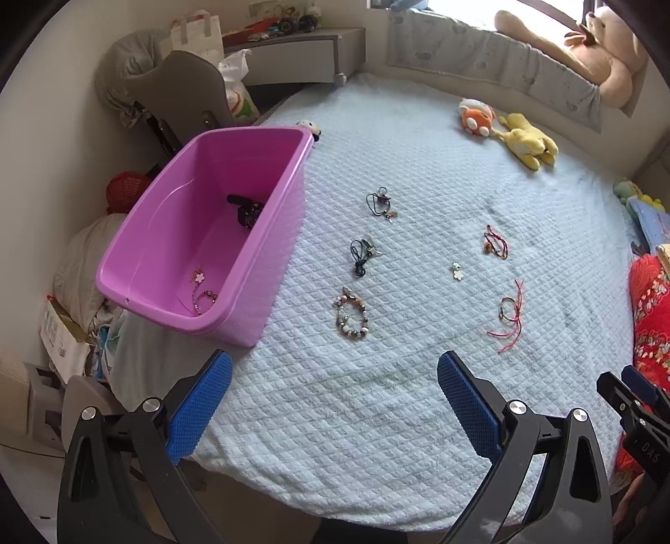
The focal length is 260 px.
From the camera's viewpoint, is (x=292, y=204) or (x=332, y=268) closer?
(x=292, y=204)

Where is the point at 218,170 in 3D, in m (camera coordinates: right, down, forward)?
(-0.240, -0.228, 0.458)

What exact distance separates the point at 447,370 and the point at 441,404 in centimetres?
29.7

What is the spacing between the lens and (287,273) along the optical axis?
1.465 ft

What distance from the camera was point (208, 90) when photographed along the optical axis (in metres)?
0.545

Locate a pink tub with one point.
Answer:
(276, 234)

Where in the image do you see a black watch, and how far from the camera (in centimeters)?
(247, 211), 45.9 centimeters

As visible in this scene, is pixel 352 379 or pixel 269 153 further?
pixel 269 153

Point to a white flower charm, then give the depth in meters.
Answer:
(458, 273), 0.434 meters

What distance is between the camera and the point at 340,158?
592 millimetres

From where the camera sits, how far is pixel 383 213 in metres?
0.504

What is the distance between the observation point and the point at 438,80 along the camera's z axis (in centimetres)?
84.7

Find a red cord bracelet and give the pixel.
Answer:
(496, 244)

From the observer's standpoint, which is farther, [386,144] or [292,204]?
[386,144]

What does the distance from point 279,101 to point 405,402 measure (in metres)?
1.153

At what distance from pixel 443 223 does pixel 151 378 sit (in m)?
0.638

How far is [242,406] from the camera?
1.106 feet

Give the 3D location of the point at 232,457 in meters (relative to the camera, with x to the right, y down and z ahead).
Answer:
(-0.154, 0.265, 0.295)

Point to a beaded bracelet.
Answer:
[204,294]

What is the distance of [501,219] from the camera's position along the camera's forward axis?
19.50 inches

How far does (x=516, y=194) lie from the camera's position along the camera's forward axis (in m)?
0.538

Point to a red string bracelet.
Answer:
(508, 313)

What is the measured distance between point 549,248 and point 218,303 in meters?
0.675
